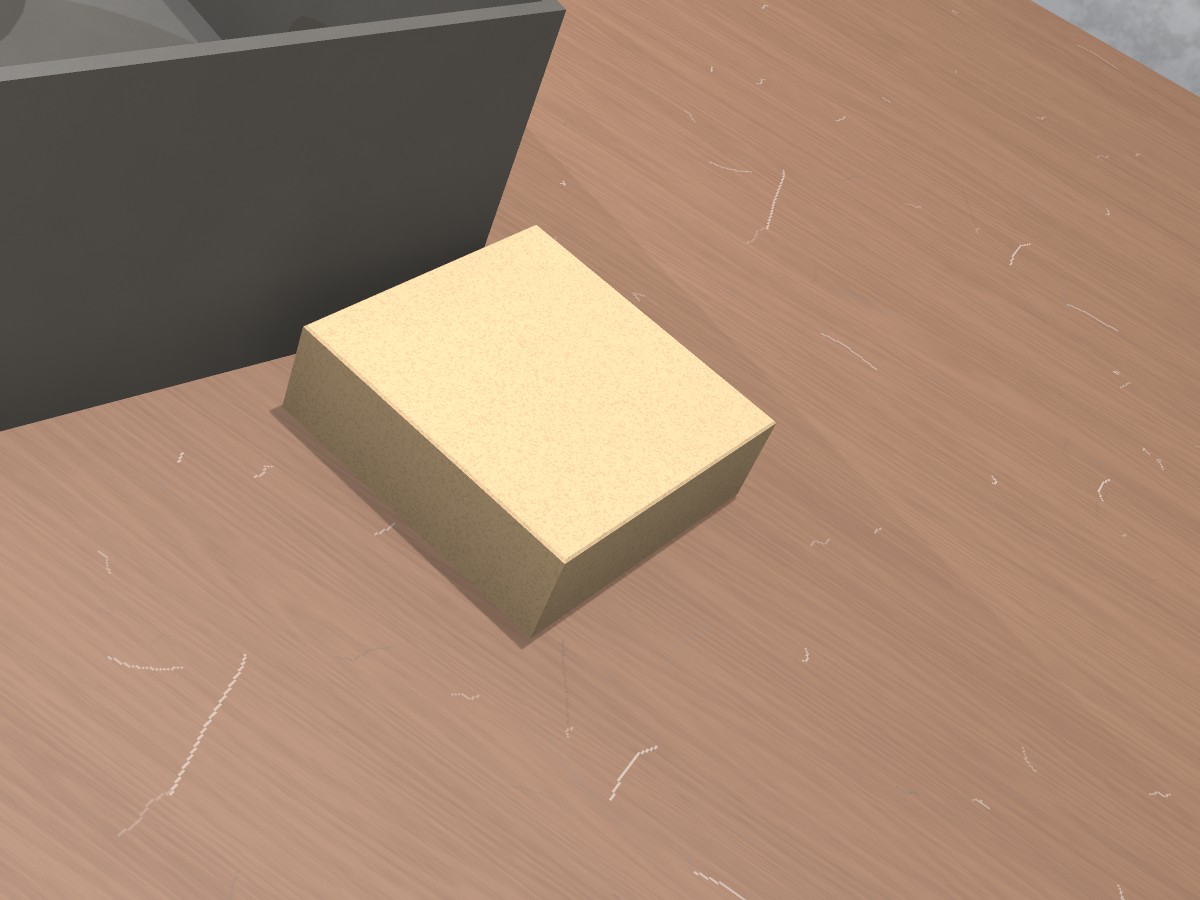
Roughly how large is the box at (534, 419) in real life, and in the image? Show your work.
Real size ≈ 11.5 cm
Opposite edges: (393, 287), (665, 542)
Size in the image = √((665 − 393)² + (542 − 287)²) = 373 px
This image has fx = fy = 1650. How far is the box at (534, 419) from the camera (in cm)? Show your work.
Depth = focal length × real size / size in the image = 1650 × 11.5 / 373 = 50.9 cm
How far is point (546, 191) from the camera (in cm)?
63.3
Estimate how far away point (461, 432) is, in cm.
47.3
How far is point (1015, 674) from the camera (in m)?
0.53
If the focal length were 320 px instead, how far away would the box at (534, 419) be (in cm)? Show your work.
Depth = focal length × real size / size in the image = 320 × 11.5 / 373 = 9.9 cm
